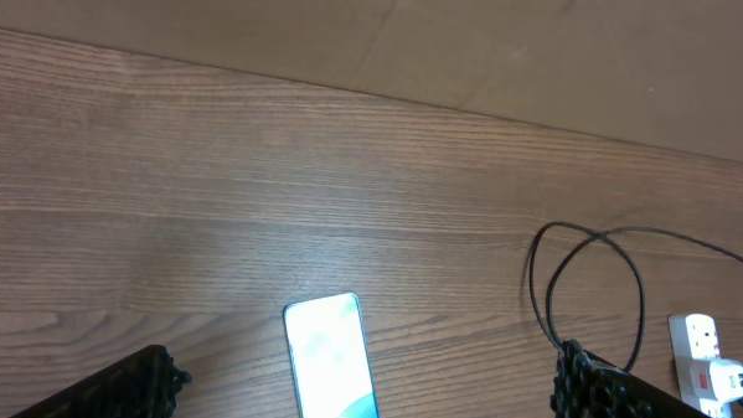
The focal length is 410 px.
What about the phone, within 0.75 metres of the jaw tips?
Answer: Yes.
